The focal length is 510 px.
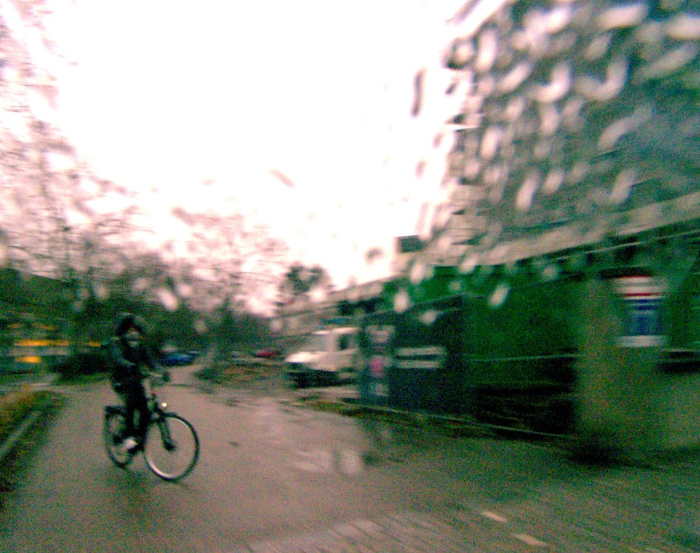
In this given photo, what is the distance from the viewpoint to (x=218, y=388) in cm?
1999

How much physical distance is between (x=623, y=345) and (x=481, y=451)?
2213mm

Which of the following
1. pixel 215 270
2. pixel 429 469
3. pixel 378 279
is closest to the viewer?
pixel 429 469

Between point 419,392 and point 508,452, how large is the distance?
6.85ft

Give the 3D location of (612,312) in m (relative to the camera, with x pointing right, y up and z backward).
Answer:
(2.51, -0.40, -5.42)

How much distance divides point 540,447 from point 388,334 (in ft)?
11.1

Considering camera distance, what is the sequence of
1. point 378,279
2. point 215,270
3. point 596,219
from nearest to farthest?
point 596,219, point 215,270, point 378,279

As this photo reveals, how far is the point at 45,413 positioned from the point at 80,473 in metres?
7.58

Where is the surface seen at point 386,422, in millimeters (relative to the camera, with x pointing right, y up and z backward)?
(655, -2699, -9273)

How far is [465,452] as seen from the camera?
6580 millimetres

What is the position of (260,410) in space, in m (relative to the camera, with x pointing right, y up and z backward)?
(-2.30, -3.38, -12.36)

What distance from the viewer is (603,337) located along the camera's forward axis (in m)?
5.46

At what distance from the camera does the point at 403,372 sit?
8780 millimetres

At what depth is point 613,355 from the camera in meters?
5.37

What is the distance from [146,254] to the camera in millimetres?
41249

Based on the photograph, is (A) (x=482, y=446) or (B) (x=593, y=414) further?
(A) (x=482, y=446)

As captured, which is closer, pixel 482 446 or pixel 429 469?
pixel 429 469

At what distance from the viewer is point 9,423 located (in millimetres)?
8905

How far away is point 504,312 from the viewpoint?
1038cm

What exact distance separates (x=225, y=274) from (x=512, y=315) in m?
21.5

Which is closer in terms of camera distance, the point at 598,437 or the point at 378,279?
the point at 598,437

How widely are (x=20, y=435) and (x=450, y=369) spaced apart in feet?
24.7

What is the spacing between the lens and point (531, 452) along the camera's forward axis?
6.16m
